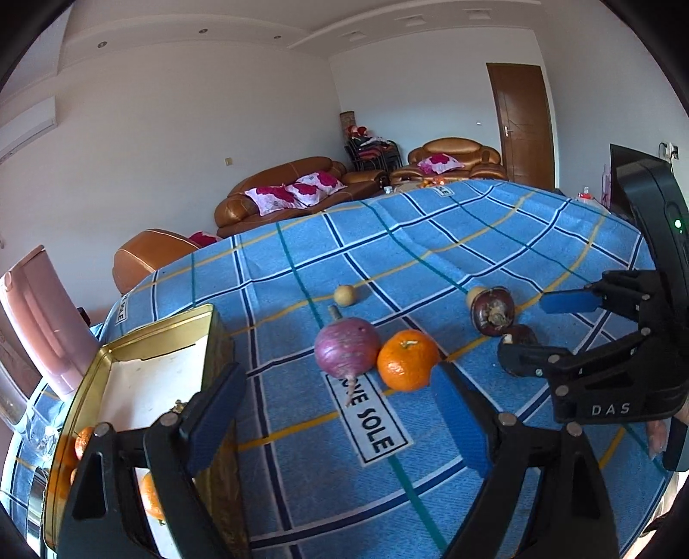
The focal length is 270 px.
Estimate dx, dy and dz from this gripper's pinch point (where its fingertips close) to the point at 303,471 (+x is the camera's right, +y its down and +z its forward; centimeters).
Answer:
(-2.2, 8.2, 1.3)

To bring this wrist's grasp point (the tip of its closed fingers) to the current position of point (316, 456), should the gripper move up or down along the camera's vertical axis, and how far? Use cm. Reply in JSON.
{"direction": "down", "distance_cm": 7.4}

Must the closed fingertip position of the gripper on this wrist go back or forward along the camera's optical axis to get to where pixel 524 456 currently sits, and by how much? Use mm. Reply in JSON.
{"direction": "back", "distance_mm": 81}

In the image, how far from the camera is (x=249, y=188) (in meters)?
2.484

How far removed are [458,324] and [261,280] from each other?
259mm

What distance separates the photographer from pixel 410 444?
145 mm

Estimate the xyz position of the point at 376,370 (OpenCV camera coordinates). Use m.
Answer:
(0.033, 0.062, 0.207)

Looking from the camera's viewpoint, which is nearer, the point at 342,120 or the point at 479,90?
the point at 479,90

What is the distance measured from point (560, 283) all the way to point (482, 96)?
414.6cm

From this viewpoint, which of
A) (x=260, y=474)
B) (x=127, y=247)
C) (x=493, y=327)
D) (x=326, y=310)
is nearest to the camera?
(x=260, y=474)

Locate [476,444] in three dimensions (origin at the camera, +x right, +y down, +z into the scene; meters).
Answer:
(0.044, 0.048, 0.065)

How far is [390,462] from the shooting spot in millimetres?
138

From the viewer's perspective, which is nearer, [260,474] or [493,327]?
[260,474]

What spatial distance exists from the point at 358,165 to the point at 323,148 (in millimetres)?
600

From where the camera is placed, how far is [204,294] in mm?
345

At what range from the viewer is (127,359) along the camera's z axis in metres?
0.260

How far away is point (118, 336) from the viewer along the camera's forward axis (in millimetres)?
315

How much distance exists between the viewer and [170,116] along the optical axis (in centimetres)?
174.7

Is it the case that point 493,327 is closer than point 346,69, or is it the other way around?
point 493,327

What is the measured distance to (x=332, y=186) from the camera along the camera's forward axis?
9.249 ft

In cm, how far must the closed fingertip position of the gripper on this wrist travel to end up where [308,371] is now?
10.0

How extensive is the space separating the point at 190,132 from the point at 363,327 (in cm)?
285.7

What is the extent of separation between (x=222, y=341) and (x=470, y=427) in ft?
0.752

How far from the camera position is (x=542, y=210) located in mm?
324

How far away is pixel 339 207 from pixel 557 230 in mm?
364

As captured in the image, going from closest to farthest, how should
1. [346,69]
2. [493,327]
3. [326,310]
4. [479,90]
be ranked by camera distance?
[493,327], [326,310], [479,90], [346,69]

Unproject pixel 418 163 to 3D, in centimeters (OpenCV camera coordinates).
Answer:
(108.7, -173.1, 306.4)
